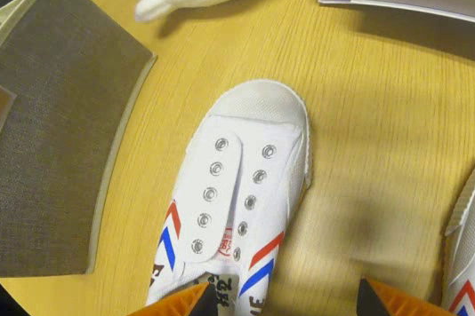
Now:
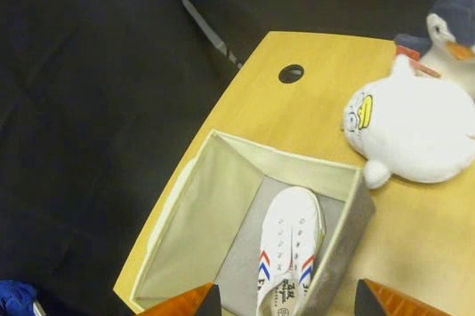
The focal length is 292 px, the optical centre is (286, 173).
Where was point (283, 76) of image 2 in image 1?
out of view
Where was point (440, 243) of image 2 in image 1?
[245, 71]
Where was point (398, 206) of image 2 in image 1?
[190, 44]
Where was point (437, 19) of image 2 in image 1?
out of view
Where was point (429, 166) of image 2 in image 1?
out of view
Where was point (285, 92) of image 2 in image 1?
out of view
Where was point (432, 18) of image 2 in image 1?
out of view
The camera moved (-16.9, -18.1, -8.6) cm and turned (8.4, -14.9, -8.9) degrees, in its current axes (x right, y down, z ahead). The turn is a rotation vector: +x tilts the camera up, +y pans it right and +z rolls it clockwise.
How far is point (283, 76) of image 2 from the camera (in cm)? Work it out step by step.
Same point in image 1: out of view, so can't triangulate
Estimated depth ≈ 61.7 cm
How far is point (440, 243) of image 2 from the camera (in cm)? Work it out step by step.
Same point in image 1: (245, 71)
Lens distortion: too large to triangulate
Estimated depth ≈ 35.4 cm
